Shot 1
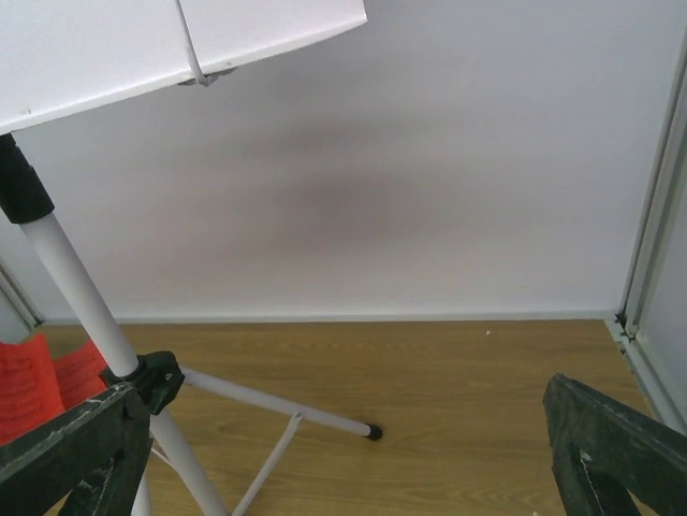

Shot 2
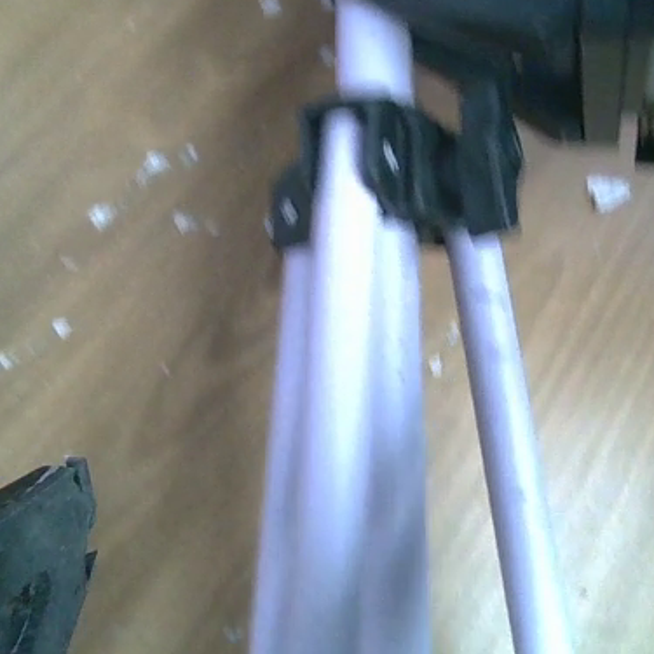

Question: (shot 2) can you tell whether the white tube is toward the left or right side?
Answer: right

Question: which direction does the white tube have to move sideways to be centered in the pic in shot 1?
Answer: right

